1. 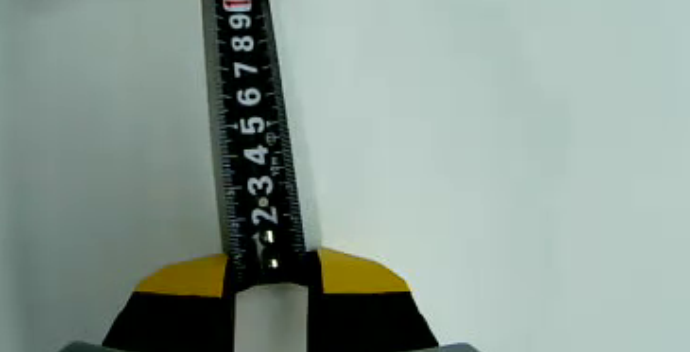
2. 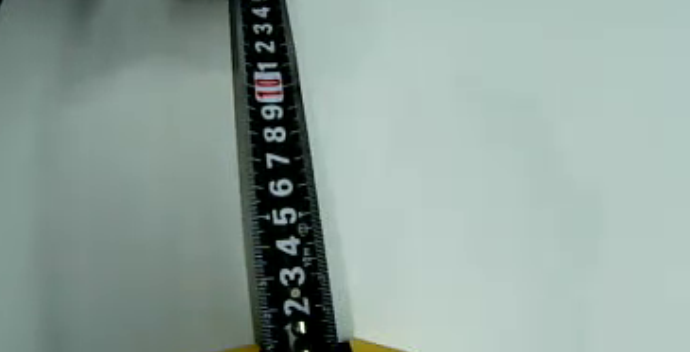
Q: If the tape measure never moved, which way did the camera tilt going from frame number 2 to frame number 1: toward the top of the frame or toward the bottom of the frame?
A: Toward the bottom of the frame.
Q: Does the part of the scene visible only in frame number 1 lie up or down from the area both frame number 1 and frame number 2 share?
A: Down.
